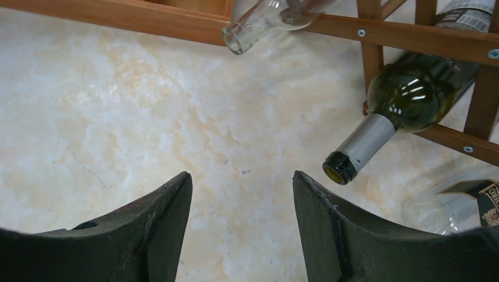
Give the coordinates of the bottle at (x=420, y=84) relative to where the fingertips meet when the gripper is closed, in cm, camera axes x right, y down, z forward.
(15.6, -7.2, 7.6)

